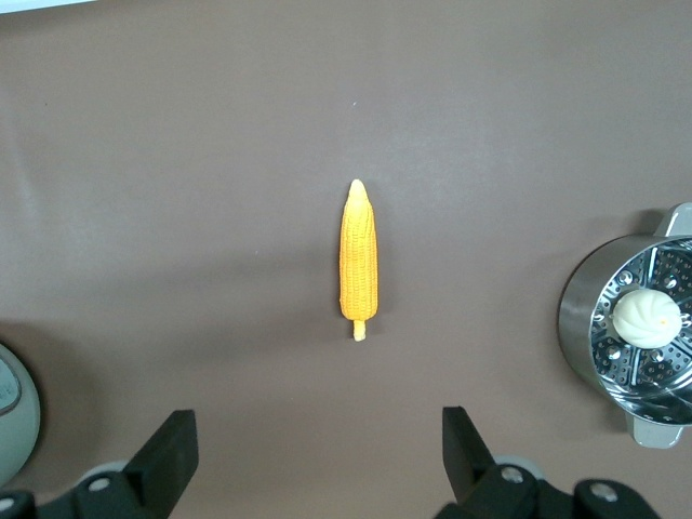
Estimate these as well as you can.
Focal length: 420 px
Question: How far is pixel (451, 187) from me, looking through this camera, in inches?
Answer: 22.0 inches

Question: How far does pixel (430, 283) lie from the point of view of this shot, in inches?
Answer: 22.6 inches

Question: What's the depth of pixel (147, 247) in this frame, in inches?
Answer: 22.3 inches

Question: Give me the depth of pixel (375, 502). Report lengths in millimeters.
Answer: 609 millimeters

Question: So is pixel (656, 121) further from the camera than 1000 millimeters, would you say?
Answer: no

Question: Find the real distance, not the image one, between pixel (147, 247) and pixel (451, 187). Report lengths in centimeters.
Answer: 41.9 centimeters

